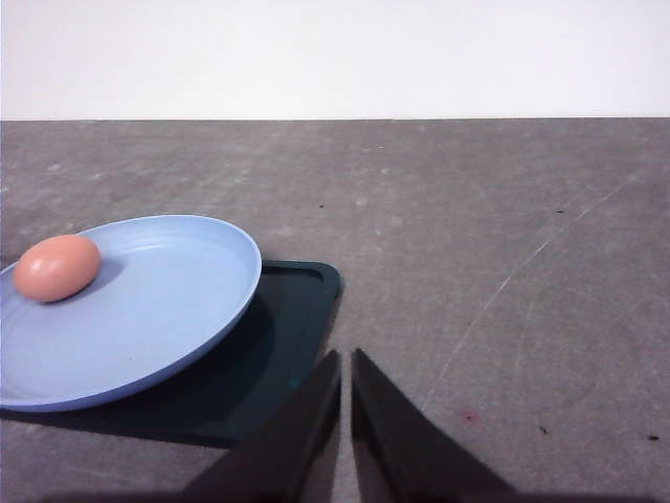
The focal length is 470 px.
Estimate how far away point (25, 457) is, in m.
0.248
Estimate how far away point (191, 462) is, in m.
0.242
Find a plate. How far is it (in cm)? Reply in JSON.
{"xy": [169, 304], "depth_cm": 33.8}
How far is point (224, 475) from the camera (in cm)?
6.9
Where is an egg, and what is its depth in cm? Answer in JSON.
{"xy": [58, 267], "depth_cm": 33.1}
